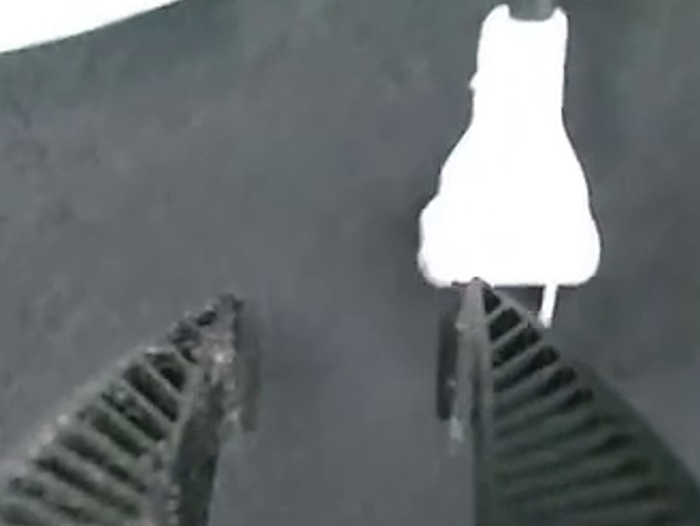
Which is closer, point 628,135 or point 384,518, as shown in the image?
point 628,135

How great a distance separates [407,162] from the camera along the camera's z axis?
5.61 inches

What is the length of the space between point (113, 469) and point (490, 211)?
0.067m

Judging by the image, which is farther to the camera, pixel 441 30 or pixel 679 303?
pixel 679 303

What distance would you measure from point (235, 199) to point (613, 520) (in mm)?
73

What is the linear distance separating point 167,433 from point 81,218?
0.050 meters

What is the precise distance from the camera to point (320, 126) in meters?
0.139

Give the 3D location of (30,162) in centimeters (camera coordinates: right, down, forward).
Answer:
(-4.7, -1.5, 14.0)

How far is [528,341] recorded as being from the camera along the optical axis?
0.404 feet

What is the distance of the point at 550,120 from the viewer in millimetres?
135

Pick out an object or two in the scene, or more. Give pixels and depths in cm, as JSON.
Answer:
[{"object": "loose plug", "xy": [518, 179], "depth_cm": 13.9}]

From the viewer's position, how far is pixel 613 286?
0.506 feet

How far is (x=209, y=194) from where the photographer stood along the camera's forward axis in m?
0.144

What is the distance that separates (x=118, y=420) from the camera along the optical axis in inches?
4.18

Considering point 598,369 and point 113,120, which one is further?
point 598,369

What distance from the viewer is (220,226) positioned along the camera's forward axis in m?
0.146

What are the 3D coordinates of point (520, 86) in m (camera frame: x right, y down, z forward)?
(0.023, -0.024, 0.131)

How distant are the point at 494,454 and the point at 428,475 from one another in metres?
0.070
